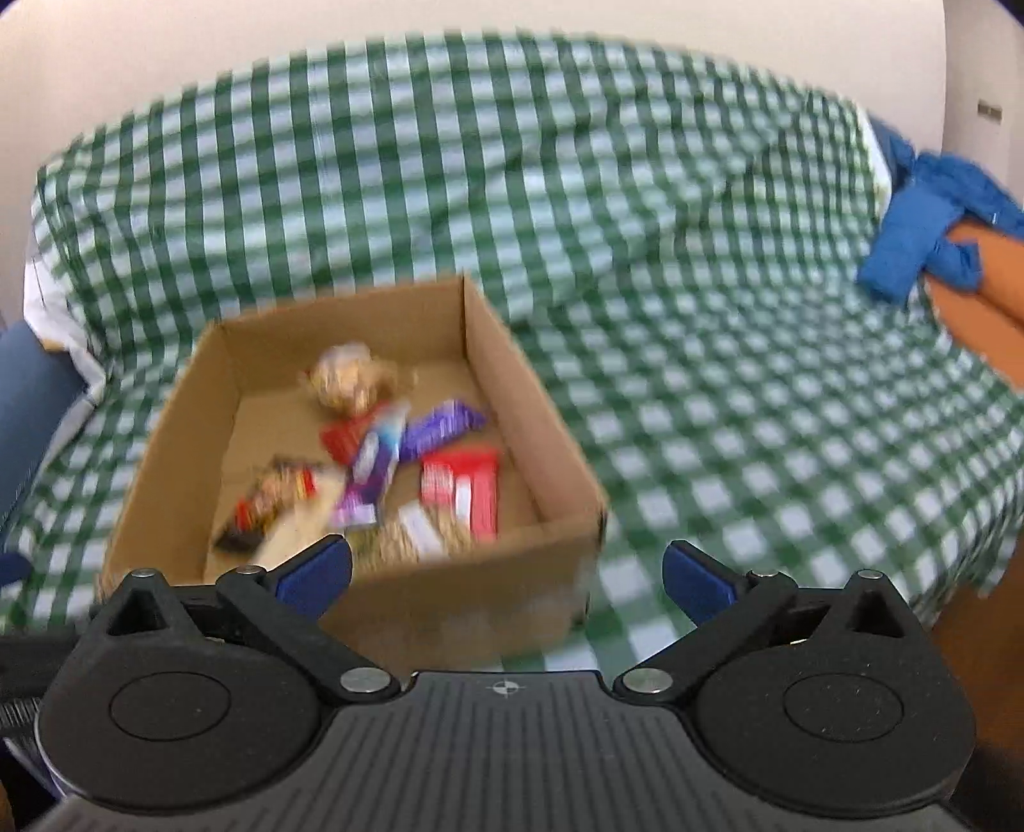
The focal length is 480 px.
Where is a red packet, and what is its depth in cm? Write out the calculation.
Position in the image: (460, 480)
Endpoints: (420, 493), (496, 494)
Size in pixels = sqrt((496 - 420)^2 + (494 - 493)^2) = 76 px
Actual size ≈ 5.9 cm
Distance = focal length * actual size / size in pixels = 480 * 5.9 / 76 = 37.3 cm
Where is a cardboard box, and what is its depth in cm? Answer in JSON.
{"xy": [240, 408], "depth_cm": 47.9}
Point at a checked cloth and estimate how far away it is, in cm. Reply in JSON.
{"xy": [666, 221], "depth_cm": 63.8}
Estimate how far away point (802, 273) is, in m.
0.795
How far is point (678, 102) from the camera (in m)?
0.659
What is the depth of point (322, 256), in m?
0.626
